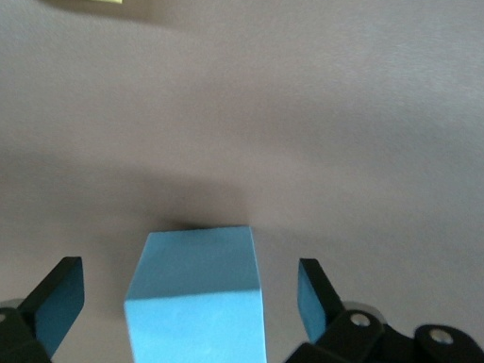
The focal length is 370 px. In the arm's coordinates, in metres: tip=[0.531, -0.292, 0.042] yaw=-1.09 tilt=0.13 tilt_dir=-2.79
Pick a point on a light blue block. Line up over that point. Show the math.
Light blue block: at (194, 297)
Spot straight below the gripper: (191, 272)
Offset right in the picture: about 0.002 m
Offset up in the picture: about -0.005 m
Picture right, in the arm's axes = (cos(yaw), sin(yaw)) = (cos(-1.09), sin(-1.09)) = (0.462, -0.887)
Picture up, in the arm's axes = (-sin(yaw), cos(yaw)) = (0.887, 0.462)
Move = offset right * picture right + offset up * picture up = 0.002 * (0.462, -0.887) + (-0.005) * (0.887, 0.462) = (-0.004, -0.004) m
Target = tip + move = (0.531, -0.292) + (-0.004, -0.004) = (0.527, -0.296) m
Length of the move = sqrt((-0.004)^2 + (-0.004)^2) = 0.006 m
Already lined up (within 0.02 m)? 0.006 < 0.02, so yes
